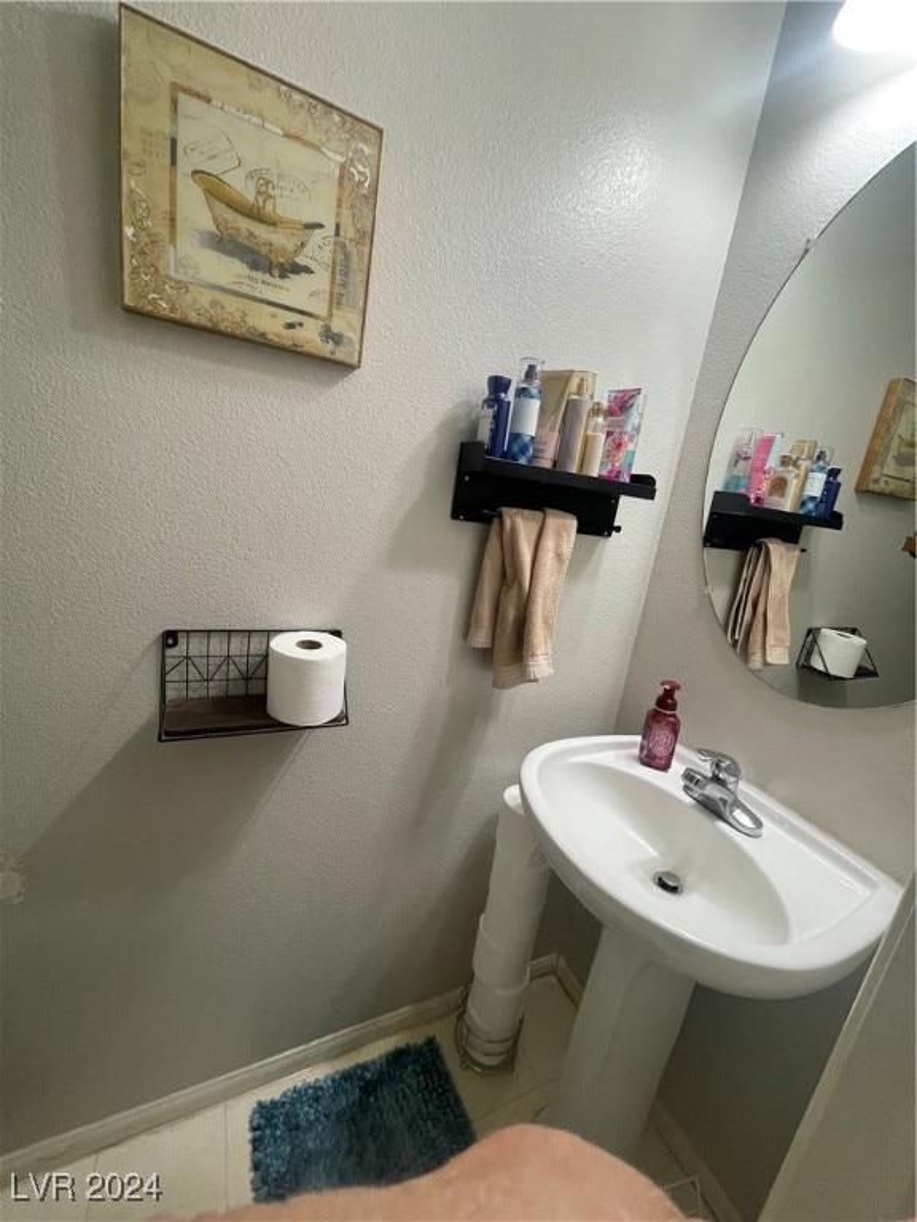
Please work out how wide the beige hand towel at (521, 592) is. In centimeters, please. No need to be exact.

14cm

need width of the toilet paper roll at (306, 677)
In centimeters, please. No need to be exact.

11cm

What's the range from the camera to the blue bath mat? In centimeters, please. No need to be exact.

109cm

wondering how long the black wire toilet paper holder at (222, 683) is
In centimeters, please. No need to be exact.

27cm

